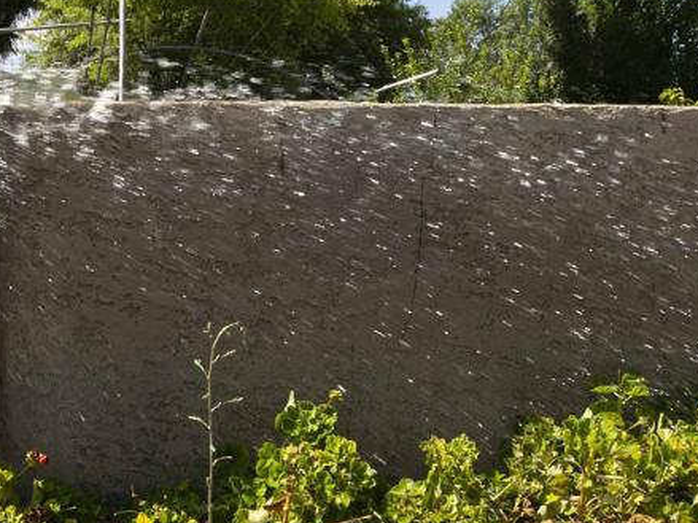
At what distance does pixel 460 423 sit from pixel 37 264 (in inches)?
47.8

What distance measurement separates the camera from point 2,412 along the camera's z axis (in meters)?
2.49

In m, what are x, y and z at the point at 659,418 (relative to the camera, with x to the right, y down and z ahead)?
(0.78, 0.41, 2.85)

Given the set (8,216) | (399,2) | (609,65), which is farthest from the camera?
(399,2)

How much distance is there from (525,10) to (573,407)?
21.5 metres

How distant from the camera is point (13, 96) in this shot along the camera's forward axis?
8.06 feet

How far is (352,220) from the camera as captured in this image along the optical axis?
8.87ft

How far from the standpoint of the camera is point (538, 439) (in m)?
2.77

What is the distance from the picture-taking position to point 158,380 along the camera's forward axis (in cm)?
261

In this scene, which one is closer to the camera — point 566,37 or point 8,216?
point 8,216

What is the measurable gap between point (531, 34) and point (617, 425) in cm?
1598

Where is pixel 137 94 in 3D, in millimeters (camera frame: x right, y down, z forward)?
(-634, -505, 3023)

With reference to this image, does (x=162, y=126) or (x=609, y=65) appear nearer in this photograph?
(x=162, y=126)

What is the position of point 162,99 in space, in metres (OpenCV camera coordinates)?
(-0.49, -0.43, 2.68)

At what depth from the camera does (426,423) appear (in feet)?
9.29

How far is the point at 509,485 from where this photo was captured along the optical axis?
2.61 meters

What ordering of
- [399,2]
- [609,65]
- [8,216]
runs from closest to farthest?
[8,216]
[609,65]
[399,2]

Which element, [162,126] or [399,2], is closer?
[162,126]

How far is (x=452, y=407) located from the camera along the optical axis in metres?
2.85

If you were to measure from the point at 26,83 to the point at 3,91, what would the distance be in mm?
179

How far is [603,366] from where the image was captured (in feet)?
9.72

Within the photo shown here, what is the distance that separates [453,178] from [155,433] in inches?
40.2

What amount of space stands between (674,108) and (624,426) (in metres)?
0.85
